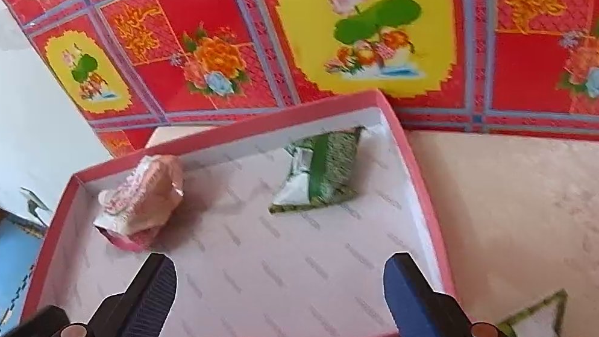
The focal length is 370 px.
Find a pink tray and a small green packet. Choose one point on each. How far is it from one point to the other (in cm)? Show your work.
Pink tray: at (299, 280), depth ≈ 20.8 cm
Small green packet: at (322, 161), depth ≈ 22.9 cm
Offset across the image ≈ 7.1 cm
Depth offset = 22.9 − 20.8 = 2.1 cm
Straight-line distance = √(offset across the image² + depth offset²) = √(7.1² + 2.1²) = 7.4 cm
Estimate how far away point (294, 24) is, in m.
0.238
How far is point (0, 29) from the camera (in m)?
0.345
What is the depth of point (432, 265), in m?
0.182
